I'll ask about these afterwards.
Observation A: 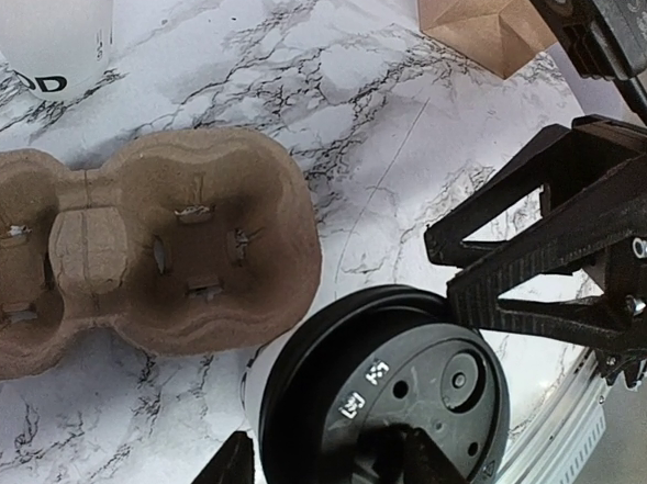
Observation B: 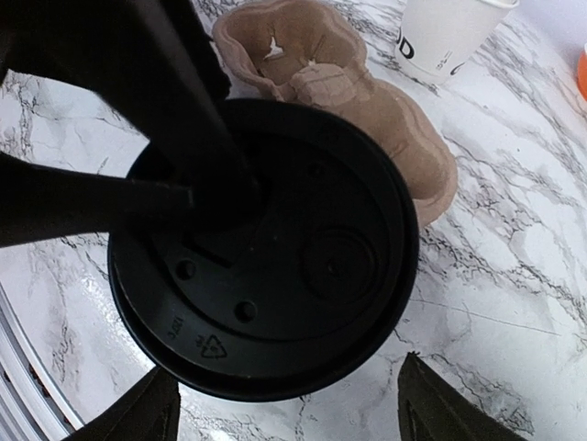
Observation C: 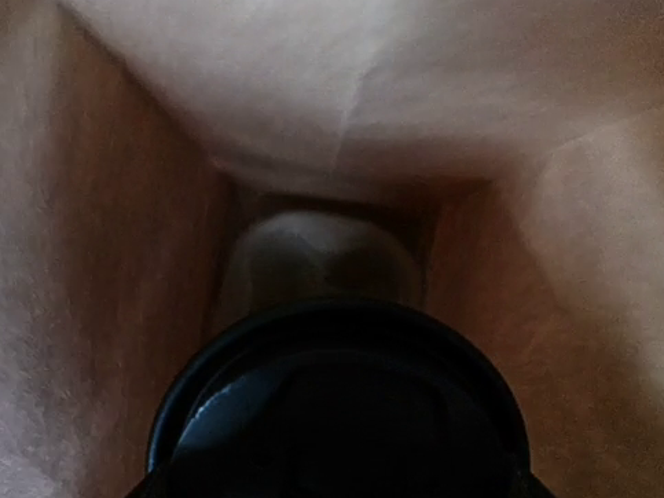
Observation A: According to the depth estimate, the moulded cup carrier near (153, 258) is 17.8 centimeters from the camera.
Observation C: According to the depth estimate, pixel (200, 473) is 8.1 centimeters from the camera.
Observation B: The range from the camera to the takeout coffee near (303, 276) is 7.1 centimeters.
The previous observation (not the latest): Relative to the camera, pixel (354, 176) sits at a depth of 7.7 centimeters.
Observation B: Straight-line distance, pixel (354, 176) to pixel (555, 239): 26.8 centimeters.
